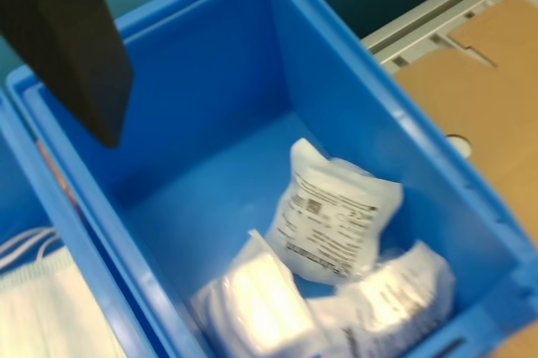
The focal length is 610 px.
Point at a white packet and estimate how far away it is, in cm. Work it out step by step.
Pixel: (334, 210)
Edge pixels: (281, 198), (378, 241)
Apparent size = sqrt((378 - 281)^2 + (241 - 198)^2) = 106 px
Physical size: about 6.2 cm
Depth = focal length * physical size / apparent size = 610 * 6.2 / 106 = 35.7 cm
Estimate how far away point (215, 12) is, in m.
0.330
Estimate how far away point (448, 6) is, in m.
0.541
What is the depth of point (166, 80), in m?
0.346
